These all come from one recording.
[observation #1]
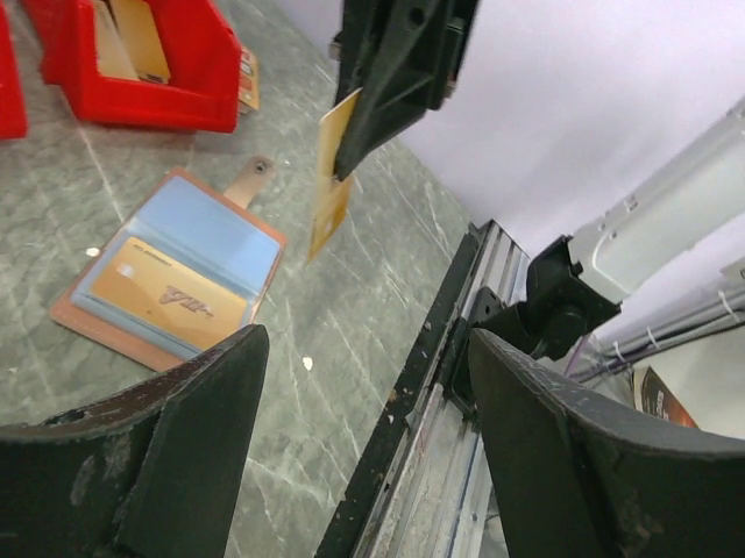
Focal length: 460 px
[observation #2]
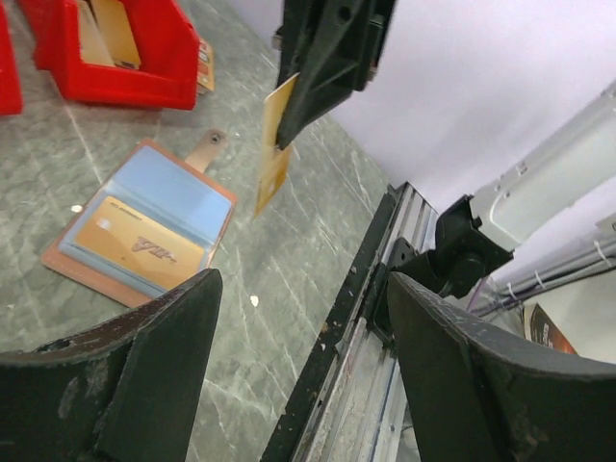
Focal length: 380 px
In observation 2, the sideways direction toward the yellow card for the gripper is left.
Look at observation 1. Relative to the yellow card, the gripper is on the right.
